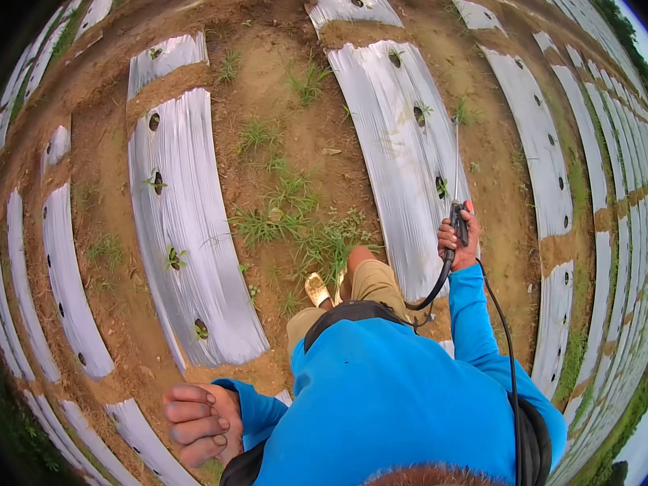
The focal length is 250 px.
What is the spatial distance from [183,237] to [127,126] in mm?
966

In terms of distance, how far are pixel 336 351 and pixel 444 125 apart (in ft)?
4.46

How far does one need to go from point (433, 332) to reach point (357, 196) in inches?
35.52

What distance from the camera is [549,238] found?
4.684 feet

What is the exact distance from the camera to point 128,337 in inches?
50.62

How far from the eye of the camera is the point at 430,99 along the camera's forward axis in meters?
1.17

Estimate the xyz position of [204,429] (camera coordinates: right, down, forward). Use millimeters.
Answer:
(-108, 161, 153)

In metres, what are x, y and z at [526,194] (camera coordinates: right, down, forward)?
(1.599, -0.412, 1.468)

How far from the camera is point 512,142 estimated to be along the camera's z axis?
1.42m

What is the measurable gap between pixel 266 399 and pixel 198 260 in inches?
38.03

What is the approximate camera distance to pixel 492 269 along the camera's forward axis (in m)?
1.49

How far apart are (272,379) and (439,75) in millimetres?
2289

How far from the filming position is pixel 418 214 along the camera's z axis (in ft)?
3.98

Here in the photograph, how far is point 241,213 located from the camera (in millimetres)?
1280

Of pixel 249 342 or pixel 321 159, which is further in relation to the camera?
pixel 321 159

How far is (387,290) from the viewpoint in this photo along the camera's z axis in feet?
2.16

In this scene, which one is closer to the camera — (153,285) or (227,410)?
(227,410)

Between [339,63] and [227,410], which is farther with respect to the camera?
[339,63]

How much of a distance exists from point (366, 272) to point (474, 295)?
35.9cm

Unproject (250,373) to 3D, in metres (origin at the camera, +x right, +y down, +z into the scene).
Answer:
(-0.420, 0.723, 1.203)

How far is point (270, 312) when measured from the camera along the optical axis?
1309 mm
